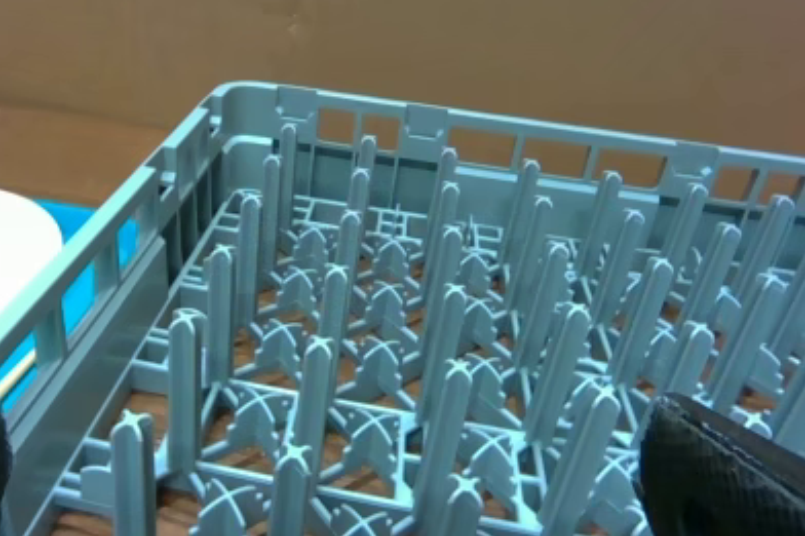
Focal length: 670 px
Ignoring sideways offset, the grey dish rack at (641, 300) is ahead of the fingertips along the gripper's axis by 20.3 centimetres.
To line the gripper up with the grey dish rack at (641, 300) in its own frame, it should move 15.6 centimetres right and 11.7 centimetres down.
